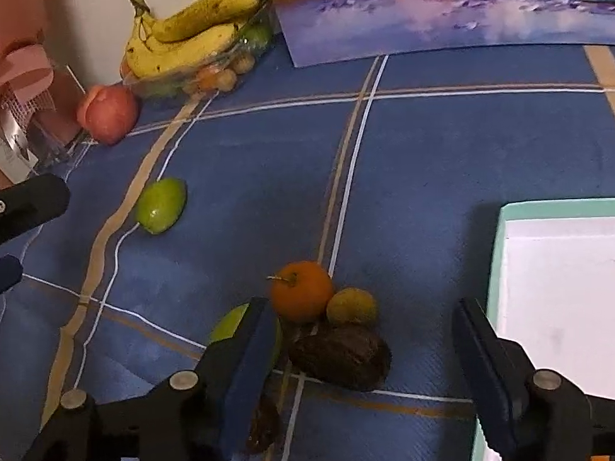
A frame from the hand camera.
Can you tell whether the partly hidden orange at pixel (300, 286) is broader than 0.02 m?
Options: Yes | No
Yes

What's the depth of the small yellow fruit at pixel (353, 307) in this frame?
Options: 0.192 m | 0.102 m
0.192 m

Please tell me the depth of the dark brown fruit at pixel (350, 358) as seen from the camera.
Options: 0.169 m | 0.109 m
0.169 m

